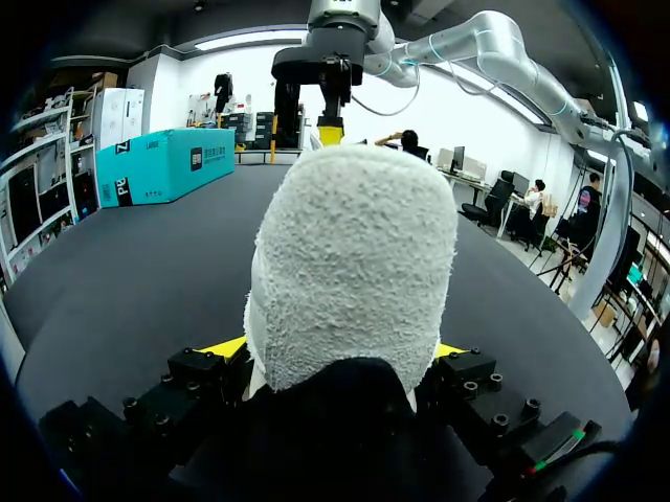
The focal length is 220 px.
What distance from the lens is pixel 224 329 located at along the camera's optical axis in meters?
0.135

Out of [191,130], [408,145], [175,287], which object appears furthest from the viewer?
[408,145]

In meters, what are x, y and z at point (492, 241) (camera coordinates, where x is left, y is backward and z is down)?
(-0.335, -0.377, -0.033)

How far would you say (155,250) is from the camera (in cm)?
20.6

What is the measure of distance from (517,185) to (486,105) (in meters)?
1.605

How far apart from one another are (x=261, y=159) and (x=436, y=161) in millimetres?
2650

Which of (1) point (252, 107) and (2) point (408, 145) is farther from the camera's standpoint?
(1) point (252, 107)

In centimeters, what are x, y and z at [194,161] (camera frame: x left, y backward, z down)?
(33.4, -42.1, -22.9)

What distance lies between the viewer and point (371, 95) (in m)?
2.464

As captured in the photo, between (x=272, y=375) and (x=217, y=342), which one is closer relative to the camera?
(x=272, y=375)

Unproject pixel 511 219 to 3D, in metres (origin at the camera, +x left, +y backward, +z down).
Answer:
(-3.257, -3.028, -0.686)

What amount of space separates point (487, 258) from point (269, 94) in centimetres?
332.6

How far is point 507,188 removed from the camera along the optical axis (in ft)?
7.430

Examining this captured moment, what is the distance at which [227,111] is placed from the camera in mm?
2314

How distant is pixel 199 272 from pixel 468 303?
0.268 metres

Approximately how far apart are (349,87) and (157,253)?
292 millimetres

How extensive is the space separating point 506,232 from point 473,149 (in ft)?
5.729

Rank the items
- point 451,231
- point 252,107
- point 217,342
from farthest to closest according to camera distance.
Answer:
point 252,107
point 217,342
point 451,231

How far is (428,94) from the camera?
2457mm

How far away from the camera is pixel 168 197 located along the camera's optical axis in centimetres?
35.2

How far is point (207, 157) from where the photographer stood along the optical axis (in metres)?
0.485

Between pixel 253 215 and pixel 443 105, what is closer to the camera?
pixel 253 215

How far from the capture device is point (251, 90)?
2349 mm
